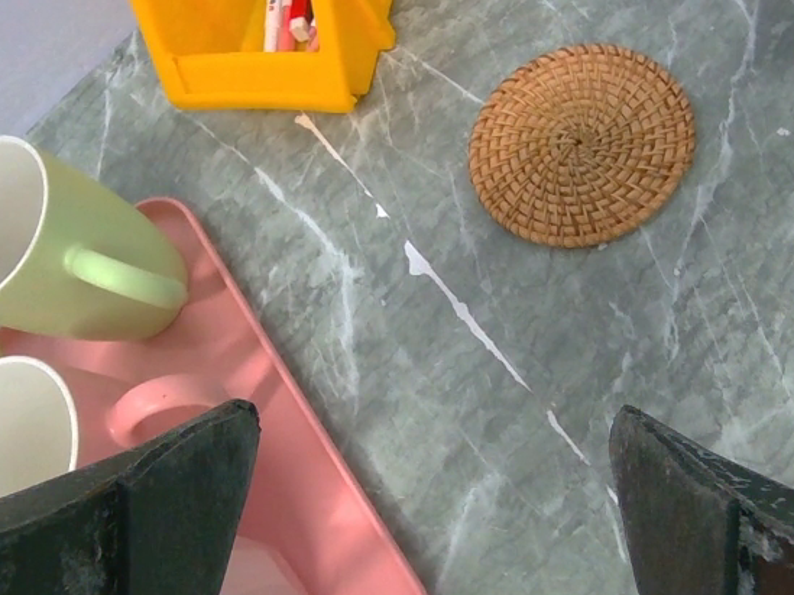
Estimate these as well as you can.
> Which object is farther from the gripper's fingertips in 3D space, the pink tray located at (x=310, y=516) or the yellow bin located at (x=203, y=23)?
the yellow bin
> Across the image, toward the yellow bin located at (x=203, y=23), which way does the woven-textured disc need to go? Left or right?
left
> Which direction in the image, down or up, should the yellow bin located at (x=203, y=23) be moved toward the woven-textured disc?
down
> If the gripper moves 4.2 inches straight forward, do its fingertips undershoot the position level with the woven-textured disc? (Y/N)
Y
